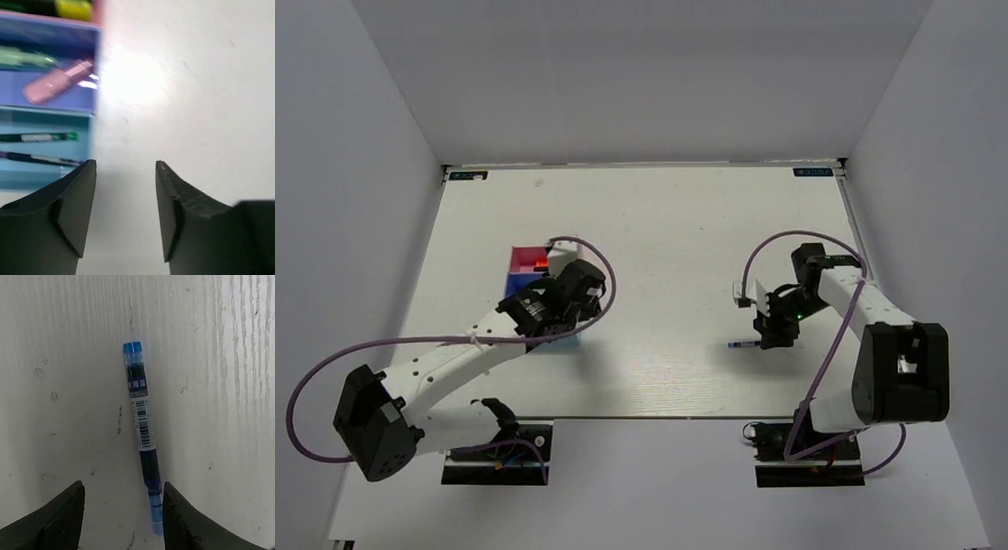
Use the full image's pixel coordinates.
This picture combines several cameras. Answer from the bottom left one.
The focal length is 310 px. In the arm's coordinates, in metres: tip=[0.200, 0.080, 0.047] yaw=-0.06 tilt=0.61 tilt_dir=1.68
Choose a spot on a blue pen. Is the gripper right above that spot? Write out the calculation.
Blue pen: pixel (142, 429)
Going straight down, the gripper lands at: (132, 463)
Error right in the image ≈ 0.006 m
Error up in the image ≈ 0.021 m
Image right, in the arm's axes = (cos(yaw), sin(yaw)) = (cos(-0.06), sin(-0.06)) = (0.998, -0.060)
Image up, in the arm's axes = (-sin(yaw), cos(yaw)) = (0.060, 0.998)
Move = error right × image right + error up × image up = 0.006 × (0.998, -0.060) + 0.021 × (0.060, 0.998) = (0.007, 0.021) m
Goal = tip + move = (0.200, 0.080) + (0.007, 0.021) = (0.207, 0.101) m
Length of the move = √(0.007² + 0.021²) = 0.022 m
Lined up (within 0.02 m)? 0.022 ≥ 0.02, so no
